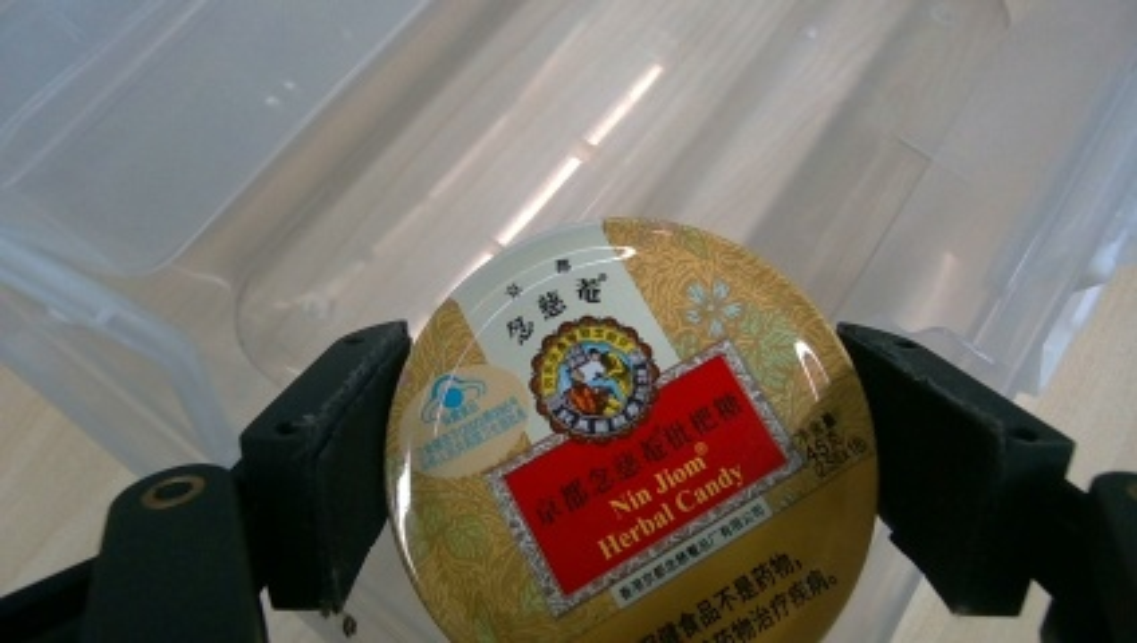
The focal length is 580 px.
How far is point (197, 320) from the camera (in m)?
0.20
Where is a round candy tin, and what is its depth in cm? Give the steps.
Position in the image: (634, 451)
Endpoints: (392, 430), (870, 430)
Size in the image = 870 - 392 = 478 px
Real size ~ 6.5 cm
Depth = focal length * real size / size in the image = 580 * 6.5 / 478 = 7.9 cm
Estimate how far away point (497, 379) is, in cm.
7.8
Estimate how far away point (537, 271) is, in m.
0.08
